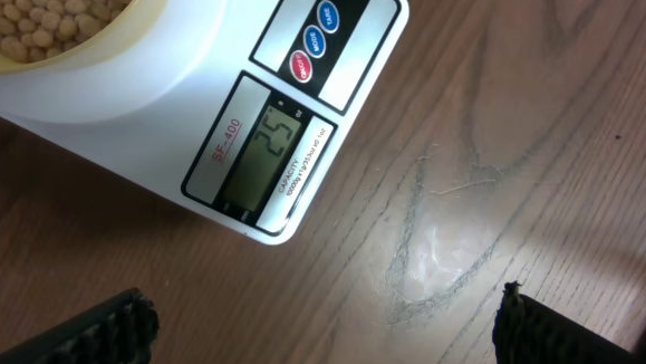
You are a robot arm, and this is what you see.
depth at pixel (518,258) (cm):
22.7
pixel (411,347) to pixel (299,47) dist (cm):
18.8
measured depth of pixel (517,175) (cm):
22.3
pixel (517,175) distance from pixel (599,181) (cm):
5.9
